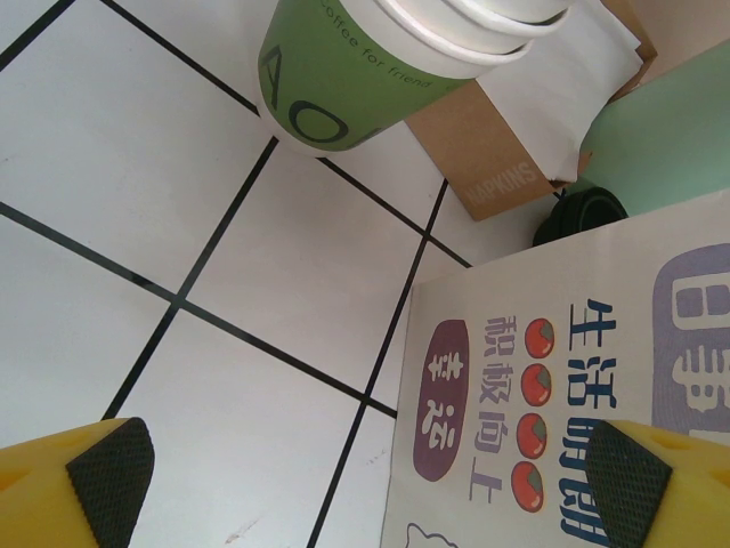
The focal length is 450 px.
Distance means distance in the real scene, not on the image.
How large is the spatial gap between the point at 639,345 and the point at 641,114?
0.767ft

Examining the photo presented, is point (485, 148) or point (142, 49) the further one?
point (485, 148)

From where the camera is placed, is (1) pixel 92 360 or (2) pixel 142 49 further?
(2) pixel 142 49

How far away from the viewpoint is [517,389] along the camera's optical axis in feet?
0.547

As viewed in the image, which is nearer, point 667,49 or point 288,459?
point 288,459

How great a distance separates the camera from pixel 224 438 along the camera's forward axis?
0.608ft

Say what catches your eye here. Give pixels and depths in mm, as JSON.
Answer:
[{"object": "brown napkin box", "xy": [491, 159], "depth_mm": 249}]

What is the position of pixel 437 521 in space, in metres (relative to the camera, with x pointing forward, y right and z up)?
(0.184, 0.031, -0.100)

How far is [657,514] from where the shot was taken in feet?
0.241

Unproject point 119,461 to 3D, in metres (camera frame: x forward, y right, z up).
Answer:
(0.085, -0.046, -0.035)

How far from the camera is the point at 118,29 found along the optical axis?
0.636 feet

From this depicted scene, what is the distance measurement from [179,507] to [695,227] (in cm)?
20.0

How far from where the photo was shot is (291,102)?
193 mm

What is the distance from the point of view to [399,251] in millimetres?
250

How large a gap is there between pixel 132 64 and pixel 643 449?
0.739 feet

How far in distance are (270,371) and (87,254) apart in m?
0.088

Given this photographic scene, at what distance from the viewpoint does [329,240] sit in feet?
0.750

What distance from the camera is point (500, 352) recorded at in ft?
0.593
